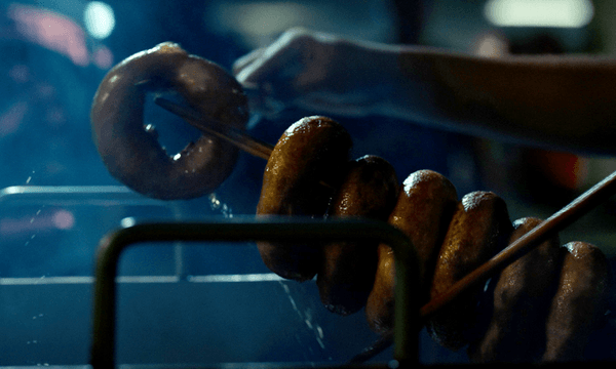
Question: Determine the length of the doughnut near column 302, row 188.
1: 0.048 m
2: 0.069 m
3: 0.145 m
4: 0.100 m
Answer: 4

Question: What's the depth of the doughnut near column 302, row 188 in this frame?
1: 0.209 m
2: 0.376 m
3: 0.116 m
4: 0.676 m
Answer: 2

